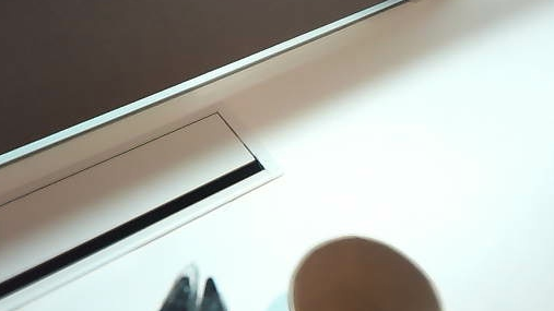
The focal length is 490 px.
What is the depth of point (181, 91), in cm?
53.4
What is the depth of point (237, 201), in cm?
41.8
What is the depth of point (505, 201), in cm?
39.8
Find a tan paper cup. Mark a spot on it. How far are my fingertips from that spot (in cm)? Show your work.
Where the fingertips would meet: pixel (194, 298), depth: about 9.5 cm
Tan paper cup: pixel (354, 284), depth: about 29.2 cm
Ahead = object depth - fingertip depth = 29.2 - 9.5 = 19.7 cm
Right of the fingertips: about 7.5 cm
Down from the fingertips: about 7.1 cm
Straight-line distance = sqrt(ahead^2 + right^2 + down^2) = sqrt(19.7^2 + 7.5^2 + 7.1^2) = 22.2 cm
